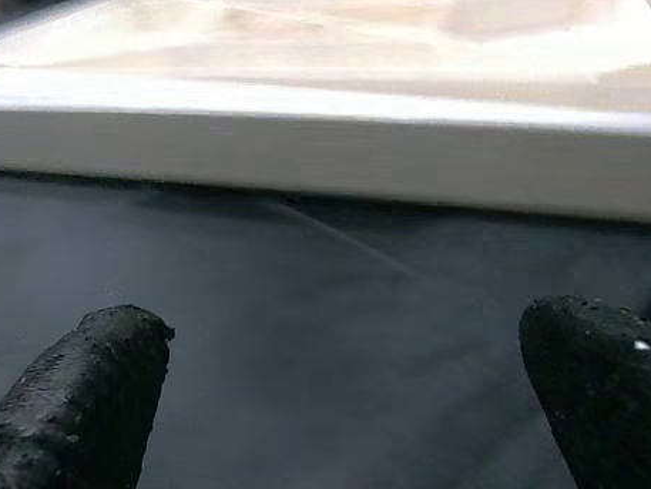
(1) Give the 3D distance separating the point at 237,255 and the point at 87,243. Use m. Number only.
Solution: 0.068
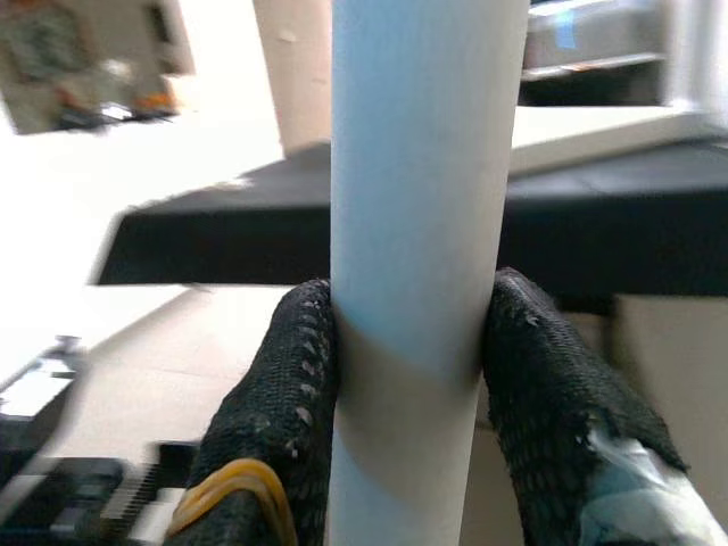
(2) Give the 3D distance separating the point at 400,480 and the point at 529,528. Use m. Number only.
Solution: 0.033
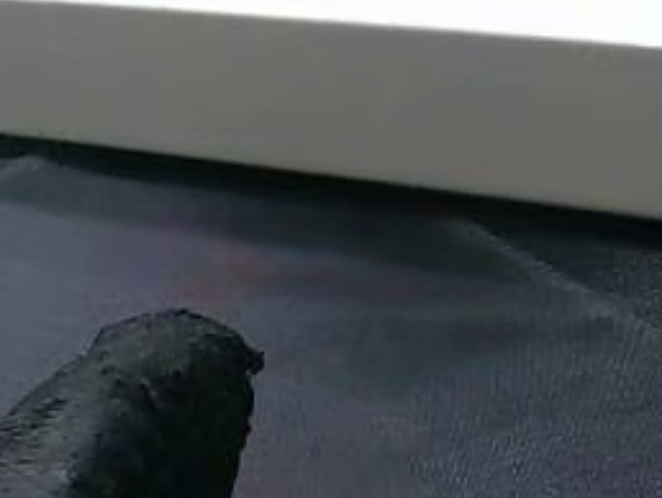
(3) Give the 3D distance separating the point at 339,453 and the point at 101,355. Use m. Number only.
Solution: 0.077
